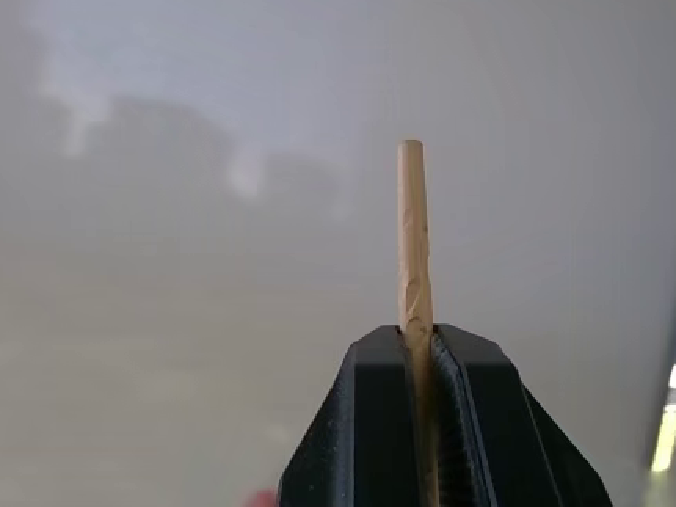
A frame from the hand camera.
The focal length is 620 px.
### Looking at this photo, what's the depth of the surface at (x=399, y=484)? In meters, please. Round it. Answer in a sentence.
The surface at (x=399, y=484) sits 0.06 meters from the camera.

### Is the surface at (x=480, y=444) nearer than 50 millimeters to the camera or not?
No.

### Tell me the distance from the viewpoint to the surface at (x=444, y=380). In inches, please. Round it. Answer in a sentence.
From the lens, the surface at (x=444, y=380) is about 3 inches away.

